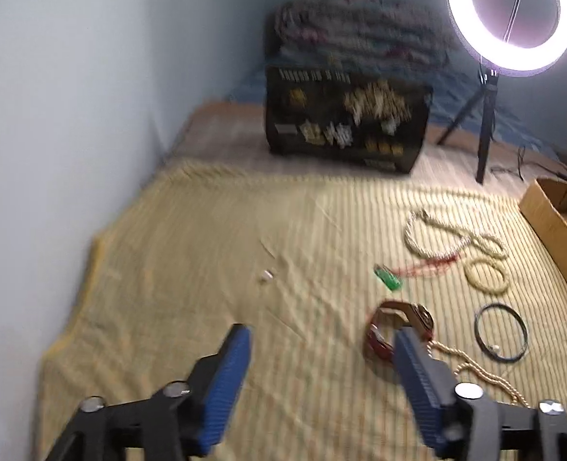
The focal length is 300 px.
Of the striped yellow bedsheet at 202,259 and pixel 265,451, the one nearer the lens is pixel 265,451.
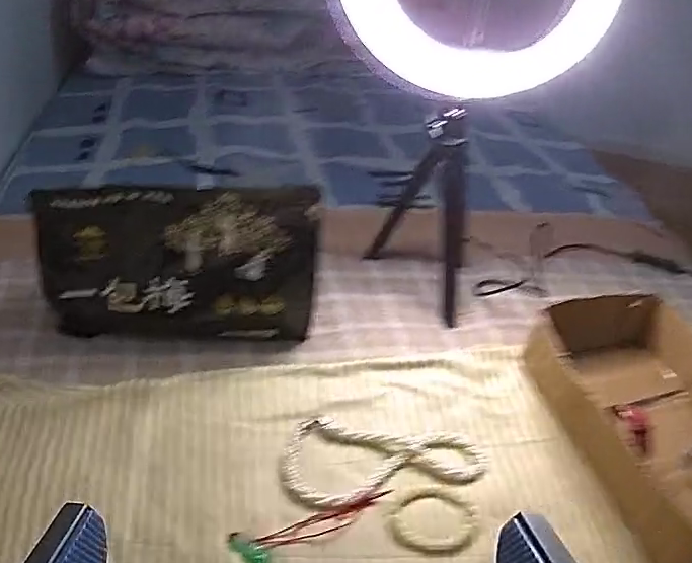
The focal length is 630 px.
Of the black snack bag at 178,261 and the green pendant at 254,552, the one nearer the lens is the green pendant.
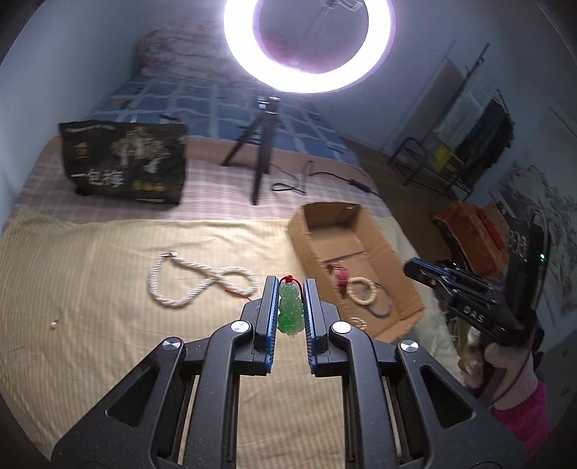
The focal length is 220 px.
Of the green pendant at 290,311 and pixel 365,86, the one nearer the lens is the green pendant at 290,311.
